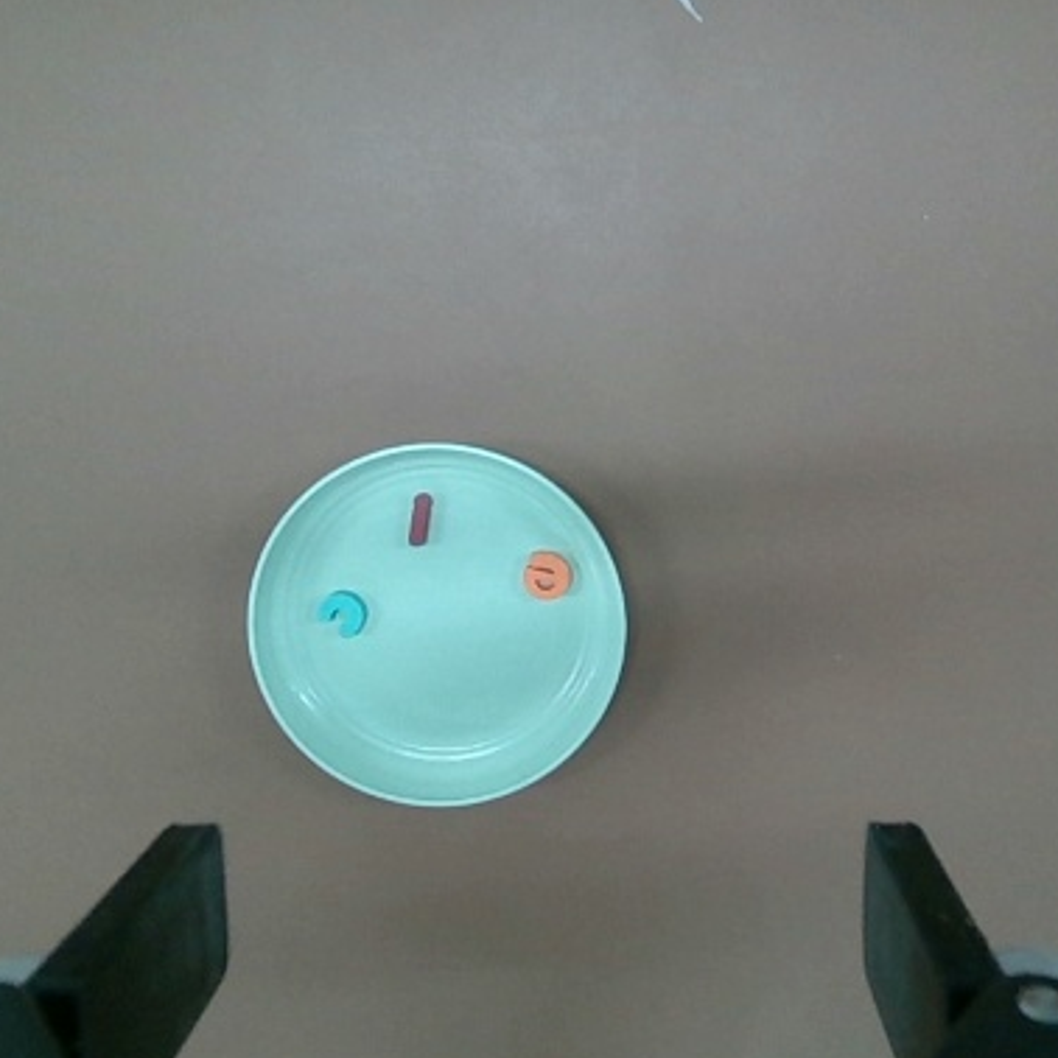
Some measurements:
The green plate seen at (429,661) — how wide is it in reality, in inches? Return JSON.
=> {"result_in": 7.7}
From the camera, how far is the green plate seen at (429,661), in inches? Return JSON.
=> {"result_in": 23.2}
